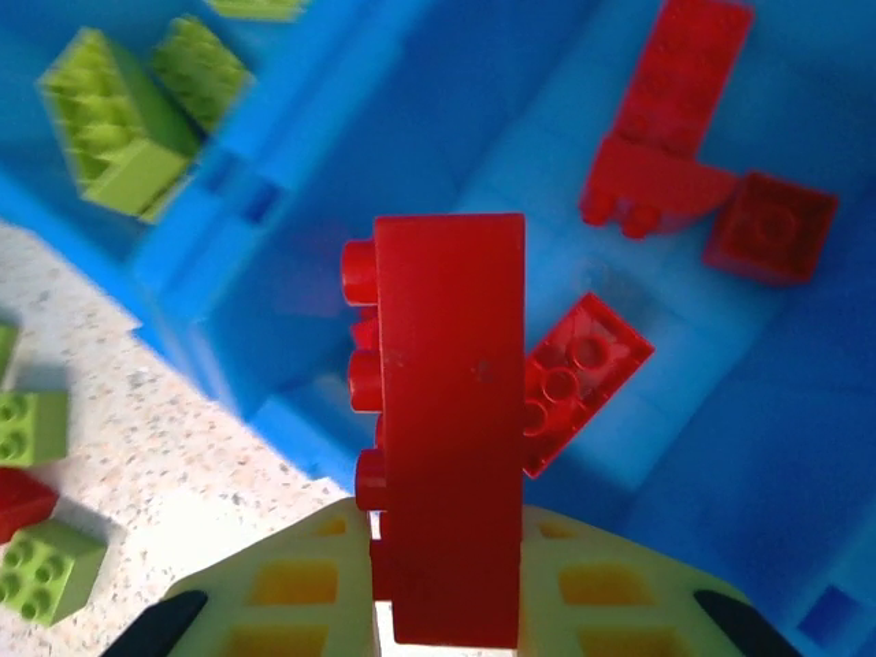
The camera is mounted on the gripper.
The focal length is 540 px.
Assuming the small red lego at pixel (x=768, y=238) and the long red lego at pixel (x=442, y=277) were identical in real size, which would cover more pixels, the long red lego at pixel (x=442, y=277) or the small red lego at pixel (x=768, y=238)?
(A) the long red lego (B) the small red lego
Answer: A
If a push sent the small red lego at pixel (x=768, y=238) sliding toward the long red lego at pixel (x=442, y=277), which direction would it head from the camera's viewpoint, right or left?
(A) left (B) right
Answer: A
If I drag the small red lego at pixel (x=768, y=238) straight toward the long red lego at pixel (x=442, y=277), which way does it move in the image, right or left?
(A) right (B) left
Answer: B
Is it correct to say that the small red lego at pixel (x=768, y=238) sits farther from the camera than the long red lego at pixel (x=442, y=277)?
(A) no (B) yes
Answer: B
